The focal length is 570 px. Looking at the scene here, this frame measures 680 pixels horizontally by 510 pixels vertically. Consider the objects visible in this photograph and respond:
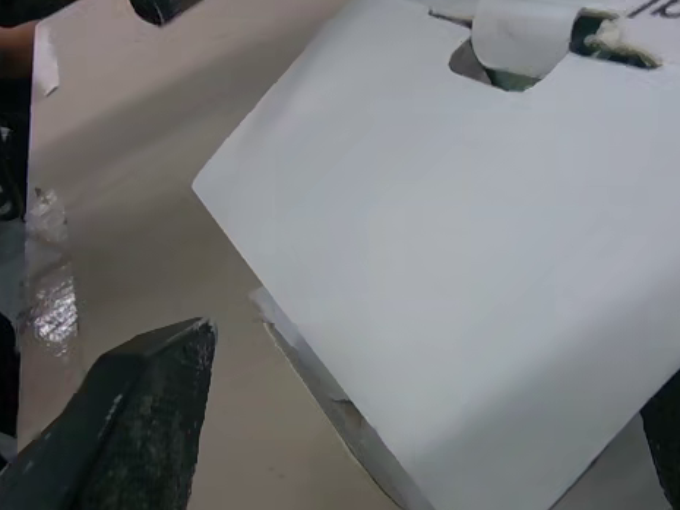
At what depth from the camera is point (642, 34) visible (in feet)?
0.355

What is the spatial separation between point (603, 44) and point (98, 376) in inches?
4.22

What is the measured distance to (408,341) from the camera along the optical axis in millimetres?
94

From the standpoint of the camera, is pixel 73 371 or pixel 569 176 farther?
pixel 73 371

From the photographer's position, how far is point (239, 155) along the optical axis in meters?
0.165

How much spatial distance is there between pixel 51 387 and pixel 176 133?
16.3 centimetres

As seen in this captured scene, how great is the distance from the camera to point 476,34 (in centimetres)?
13.7

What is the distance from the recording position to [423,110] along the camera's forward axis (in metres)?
0.130

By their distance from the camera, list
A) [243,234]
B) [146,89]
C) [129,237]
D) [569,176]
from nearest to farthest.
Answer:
[569,176] < [243,234] < [129,237] < [146,89]

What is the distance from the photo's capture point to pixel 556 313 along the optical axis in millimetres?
82

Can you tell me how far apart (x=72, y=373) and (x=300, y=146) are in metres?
0.143

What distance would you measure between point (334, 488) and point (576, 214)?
0.315ft

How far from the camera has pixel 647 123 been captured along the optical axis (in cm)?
9.4

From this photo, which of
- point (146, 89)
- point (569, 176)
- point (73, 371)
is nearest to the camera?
point (569, 176)

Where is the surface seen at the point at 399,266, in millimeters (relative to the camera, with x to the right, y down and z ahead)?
(11, 2, 104)

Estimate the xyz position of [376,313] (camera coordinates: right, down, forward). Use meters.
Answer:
(0.006, 0.011, 0.102)

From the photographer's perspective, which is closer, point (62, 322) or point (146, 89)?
point (62, 322)

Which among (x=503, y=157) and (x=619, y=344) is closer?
(x=619, y=344)

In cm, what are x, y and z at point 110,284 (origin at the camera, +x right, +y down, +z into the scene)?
(-10.1, 1.3, 25.8)

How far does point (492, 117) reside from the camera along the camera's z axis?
0.115 meters

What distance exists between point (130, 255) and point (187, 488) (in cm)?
20.0

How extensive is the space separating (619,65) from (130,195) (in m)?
0.258

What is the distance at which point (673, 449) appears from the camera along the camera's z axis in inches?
3.02
